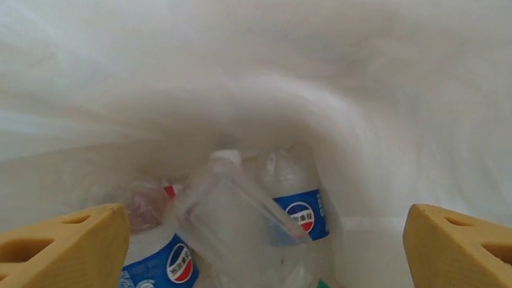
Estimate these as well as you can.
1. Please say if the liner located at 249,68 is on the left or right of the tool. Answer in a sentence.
To grasp the liner located at 249,68, the jaws have to slide left.
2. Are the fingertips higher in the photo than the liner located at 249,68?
No.
